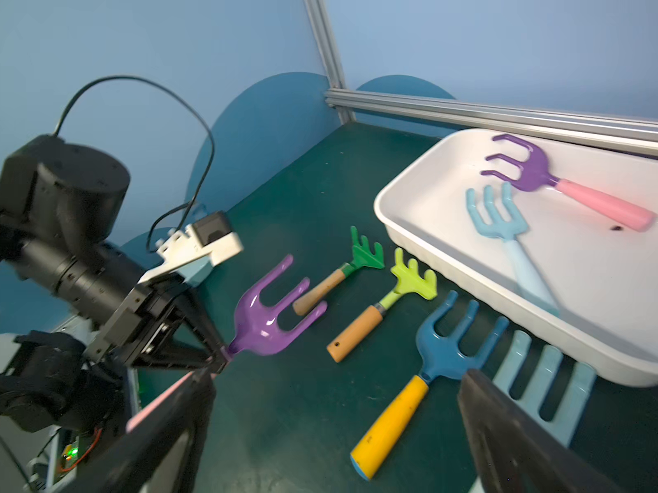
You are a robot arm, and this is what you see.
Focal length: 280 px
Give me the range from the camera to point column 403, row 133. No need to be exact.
28 inches

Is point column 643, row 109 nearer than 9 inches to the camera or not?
no

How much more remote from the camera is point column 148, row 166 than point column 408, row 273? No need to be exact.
9 inches

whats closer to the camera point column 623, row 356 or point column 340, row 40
point column 623, row 356

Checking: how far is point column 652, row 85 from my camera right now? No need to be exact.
15 inches

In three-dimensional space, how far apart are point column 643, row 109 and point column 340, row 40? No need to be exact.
26 inches

